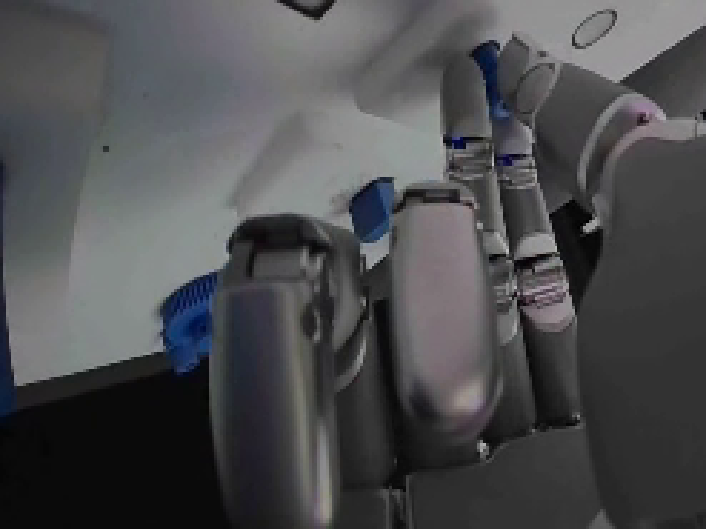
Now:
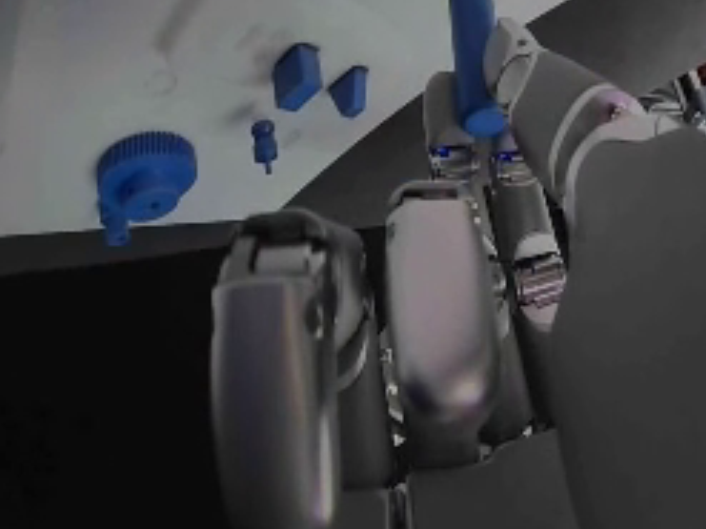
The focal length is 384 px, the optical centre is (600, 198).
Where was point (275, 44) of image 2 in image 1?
[354, 185]
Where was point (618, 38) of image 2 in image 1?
[657, 97]
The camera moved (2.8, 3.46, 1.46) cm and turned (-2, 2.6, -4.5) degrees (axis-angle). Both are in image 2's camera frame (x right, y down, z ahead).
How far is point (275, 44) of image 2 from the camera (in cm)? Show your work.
Same point in image 1: (354, 185)
Lens distortion: too large to triangulate
Depth ≈ 12.5 cm
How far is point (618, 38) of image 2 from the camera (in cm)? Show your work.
Same point in image 1: (657, 97)
Lens distortion: too large to triangulate
Depth ≈ 35.9 cm
